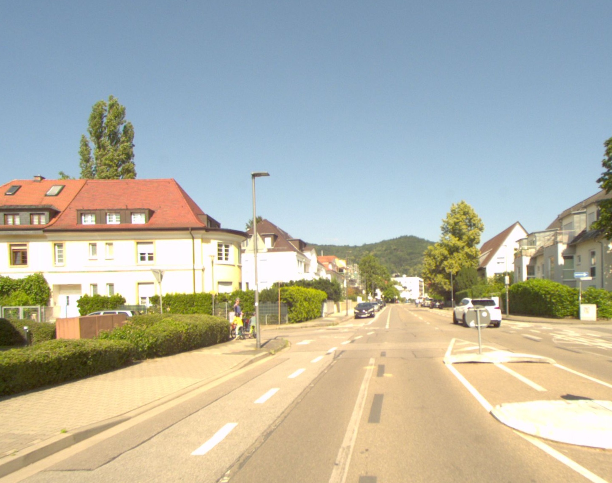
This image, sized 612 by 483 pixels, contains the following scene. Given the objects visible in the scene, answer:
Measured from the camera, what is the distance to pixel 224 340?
14329 mm

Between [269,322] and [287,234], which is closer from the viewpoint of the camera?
[269,322]

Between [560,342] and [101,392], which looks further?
[560,342]

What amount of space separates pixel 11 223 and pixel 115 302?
14023 millimetres

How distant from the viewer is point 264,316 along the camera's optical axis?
80.5 ft

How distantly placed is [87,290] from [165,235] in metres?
7.19

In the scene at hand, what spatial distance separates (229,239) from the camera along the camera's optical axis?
3157cm

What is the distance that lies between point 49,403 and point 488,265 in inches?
2820

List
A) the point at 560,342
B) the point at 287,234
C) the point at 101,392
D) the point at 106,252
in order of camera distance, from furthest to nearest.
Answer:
1. the point at 287,234
2. the point at 106,252
3. the point at 560,342
4. the point at 101,392

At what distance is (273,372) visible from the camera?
9.13 m

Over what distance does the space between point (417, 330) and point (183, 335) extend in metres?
9.90

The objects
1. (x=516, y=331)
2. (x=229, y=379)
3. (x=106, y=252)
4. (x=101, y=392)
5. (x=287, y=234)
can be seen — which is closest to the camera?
(x=101, y=392)

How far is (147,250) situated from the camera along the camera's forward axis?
31150 mm

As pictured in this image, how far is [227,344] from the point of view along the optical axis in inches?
574

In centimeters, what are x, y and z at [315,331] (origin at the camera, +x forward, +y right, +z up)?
(2056, 61, -493)

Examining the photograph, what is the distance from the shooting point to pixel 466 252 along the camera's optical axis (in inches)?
2558

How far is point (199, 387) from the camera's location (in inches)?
309

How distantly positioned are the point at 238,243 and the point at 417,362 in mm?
25511

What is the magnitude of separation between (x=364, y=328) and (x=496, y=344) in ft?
26.9

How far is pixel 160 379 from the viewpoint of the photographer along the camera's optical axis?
848 cm

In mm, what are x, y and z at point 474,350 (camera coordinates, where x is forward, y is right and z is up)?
(9921, 4715, -2994)

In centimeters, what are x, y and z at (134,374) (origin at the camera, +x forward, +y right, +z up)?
(887, -386, -306)
